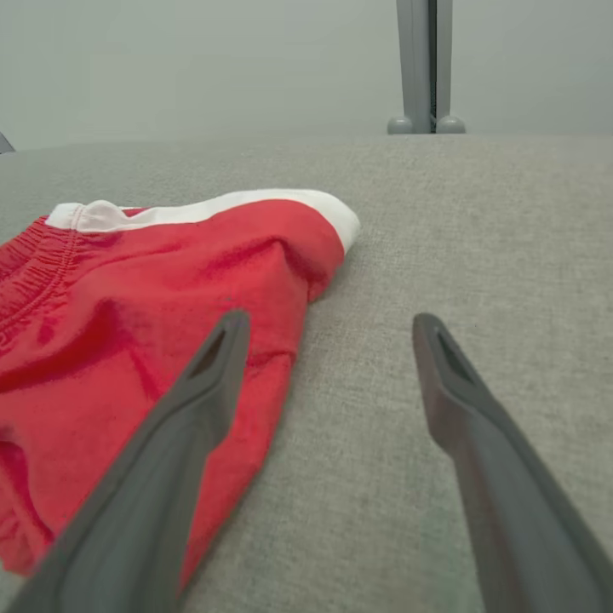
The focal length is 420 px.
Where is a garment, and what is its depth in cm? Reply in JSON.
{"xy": [45, 352], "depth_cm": 14.4}
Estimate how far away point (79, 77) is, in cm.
72.7
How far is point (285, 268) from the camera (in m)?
0.157
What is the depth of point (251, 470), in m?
0.131
